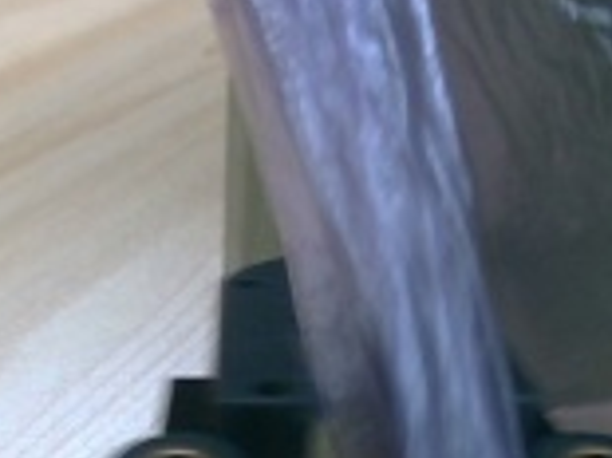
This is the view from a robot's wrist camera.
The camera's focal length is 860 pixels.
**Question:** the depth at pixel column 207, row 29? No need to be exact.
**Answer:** 35 centimetres, roughly.

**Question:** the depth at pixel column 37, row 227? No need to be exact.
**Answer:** 25 centimetres, roughly.

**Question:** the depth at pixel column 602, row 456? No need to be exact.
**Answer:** 8 centimetres, roughly.

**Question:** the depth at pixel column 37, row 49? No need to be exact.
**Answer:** 32 centimetres, roughly.

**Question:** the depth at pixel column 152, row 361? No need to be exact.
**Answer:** 22 centimetres, roughly.

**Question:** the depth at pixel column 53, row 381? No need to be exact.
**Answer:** 21 centimetres, roughly.

